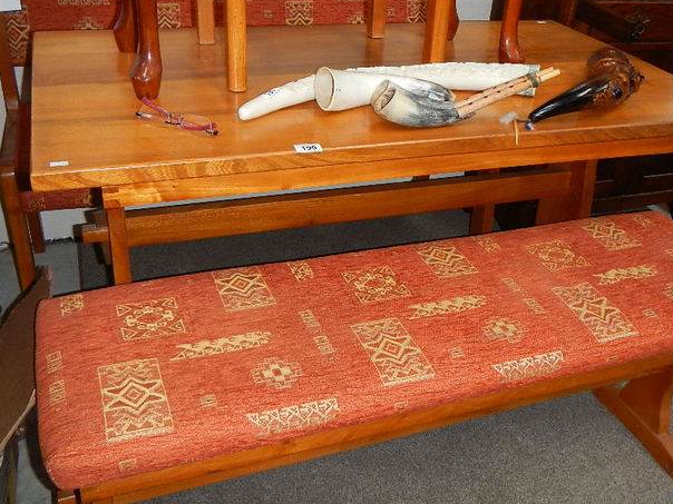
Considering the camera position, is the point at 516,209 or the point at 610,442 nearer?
the point at 610,442

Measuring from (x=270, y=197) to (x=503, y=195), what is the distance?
591 millimetres

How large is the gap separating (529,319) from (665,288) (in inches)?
11.9

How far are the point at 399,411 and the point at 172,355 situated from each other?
0.35 m

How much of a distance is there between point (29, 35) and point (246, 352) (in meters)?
1.25

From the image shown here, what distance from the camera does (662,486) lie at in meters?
1.47

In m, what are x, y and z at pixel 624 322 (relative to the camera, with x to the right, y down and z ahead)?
(0.50, 0.12, 1.18)

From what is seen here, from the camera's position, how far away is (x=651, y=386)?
1517 mm

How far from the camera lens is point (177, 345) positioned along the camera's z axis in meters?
1.07

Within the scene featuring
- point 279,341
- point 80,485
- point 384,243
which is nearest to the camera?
point 80,485

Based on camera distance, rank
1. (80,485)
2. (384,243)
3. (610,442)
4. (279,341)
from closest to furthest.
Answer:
(80,485), (279,341), (610,442), (384,243)

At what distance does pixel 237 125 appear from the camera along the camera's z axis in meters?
1.13

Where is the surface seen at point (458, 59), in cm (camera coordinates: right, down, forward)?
(26, -41, 145)

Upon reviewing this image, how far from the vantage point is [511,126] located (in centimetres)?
119

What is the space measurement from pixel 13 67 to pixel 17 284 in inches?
24.3

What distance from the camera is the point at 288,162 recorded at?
106 cm

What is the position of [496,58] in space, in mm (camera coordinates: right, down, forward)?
(352, -427, 1487)

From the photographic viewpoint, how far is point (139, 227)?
142 centimetres

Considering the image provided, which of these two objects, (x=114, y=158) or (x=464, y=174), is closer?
(x=114, y=158)

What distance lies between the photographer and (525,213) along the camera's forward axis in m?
2.27

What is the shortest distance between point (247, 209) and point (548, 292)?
2.22 ft

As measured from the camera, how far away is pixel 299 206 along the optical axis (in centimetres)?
158
